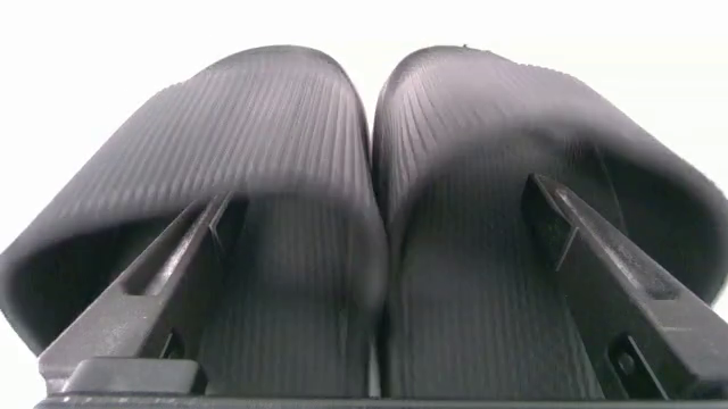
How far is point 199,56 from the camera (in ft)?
0.658

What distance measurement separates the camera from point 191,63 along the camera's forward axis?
0.198 m
